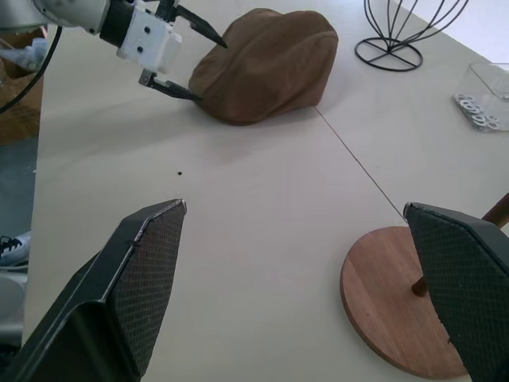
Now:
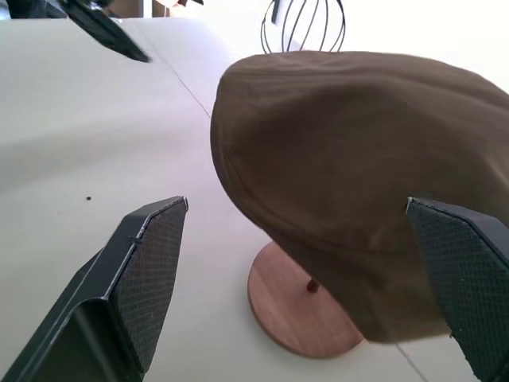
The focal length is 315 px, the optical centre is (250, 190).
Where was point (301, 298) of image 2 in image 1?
[405, 301]
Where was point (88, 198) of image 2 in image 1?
[179, 173]
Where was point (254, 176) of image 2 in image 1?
moved
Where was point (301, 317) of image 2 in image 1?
[404, 324]
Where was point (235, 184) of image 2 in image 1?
moved
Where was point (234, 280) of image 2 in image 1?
[325, 271]
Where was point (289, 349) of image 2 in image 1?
[387, 359]
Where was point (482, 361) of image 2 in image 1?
on the gripper
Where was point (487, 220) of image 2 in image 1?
on the gripper
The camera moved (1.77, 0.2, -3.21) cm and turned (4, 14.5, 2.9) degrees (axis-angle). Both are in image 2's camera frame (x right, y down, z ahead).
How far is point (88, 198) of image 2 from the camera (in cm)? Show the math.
Match in image 1: (179, 173)
Lens distortion: small
Corrected for the turn = (179, 173) rotated by (-4, -14.5, -2.9) degrees = (88, 201)
Parallax in y = 201 - 198 = 3 px, too small to triangulate
Depth ≈ 39.7 cm
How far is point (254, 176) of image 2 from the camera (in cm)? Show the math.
Match in image 1: it moved, so can't triangulate
Depth ≈ 17.5 cm
